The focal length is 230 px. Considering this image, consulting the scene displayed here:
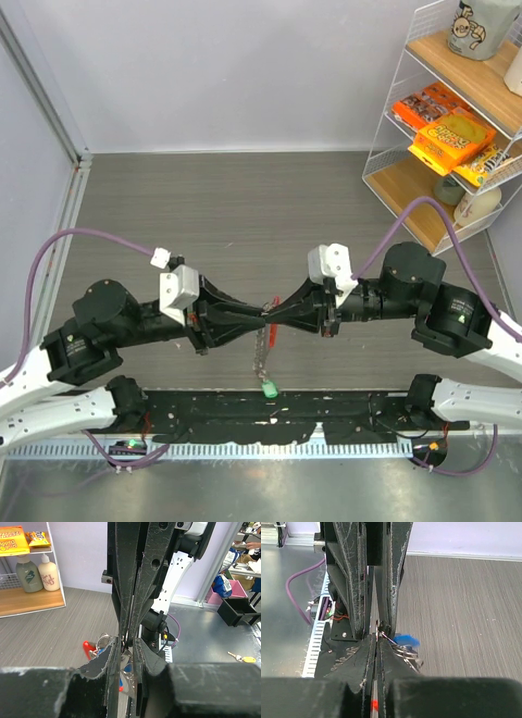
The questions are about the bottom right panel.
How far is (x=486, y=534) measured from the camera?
0.756m

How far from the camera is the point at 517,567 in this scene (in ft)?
2.446

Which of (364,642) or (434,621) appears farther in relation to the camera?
(434,621)

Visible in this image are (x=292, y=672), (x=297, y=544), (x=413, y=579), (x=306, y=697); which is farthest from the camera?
(x=297, y=544)

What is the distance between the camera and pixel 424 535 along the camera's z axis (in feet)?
2.495

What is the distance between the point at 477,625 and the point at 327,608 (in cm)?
40.0

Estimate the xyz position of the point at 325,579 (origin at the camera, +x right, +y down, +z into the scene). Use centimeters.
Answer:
(-19.1, -11.7, 64.5)

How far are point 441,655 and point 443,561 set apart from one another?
333 mm

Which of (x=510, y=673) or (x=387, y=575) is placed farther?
(x=510, y=673)

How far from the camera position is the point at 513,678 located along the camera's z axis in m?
0.529

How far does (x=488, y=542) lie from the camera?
0.780 m

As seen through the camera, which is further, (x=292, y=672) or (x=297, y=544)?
(x=297, y=544)

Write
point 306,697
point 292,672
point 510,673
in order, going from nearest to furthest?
point 306,697 → point 292,672 → point 510,673

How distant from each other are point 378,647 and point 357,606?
2.9cm

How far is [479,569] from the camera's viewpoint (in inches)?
28.47

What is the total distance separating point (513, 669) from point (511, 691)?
0.582 meters

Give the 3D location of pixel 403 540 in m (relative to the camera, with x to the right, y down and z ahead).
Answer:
(0.007, -0.050, 0.141)

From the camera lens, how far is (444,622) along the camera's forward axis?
600 millimetres

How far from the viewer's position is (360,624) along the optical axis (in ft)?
0.460

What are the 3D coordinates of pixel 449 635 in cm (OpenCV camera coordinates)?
(14.6, 3.8, 57.9)

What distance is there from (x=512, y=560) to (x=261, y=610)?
2.583ft

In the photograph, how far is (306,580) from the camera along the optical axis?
645 mm

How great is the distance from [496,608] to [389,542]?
58.1 centimetres
